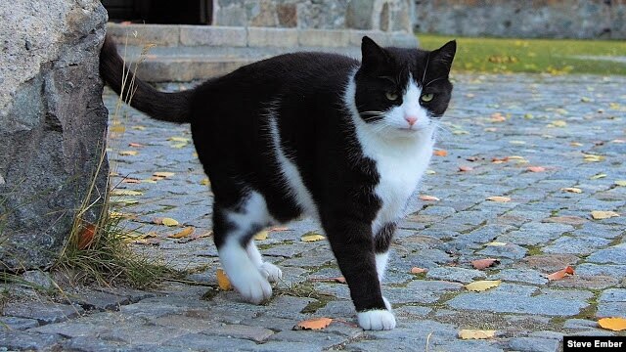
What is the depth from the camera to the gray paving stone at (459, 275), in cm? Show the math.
Edge pixels: (429, 269), (485, 277)
Actual size across the view ≈ 22.4 cm
Apparent size = √((485 − 429)² + (277 − 269)²) = 57 px
Focal length ≈ 1000 px
Depth = focal length × actual size ÷ apparent size = 1000 × 22.4 ÷ 57 = 393.0 cm
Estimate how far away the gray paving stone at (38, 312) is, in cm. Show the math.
Edge pixels: (4, 309), (82, 313)
Actual size across the view ≈ 24.8 cm
Apparent size = √((82 − 4)² + (313 − 309)²) = 78 px
Depth = focal length × actual size ÷ apparent size = 1000 × 24.8 ÷ 78 = 317.9 cm
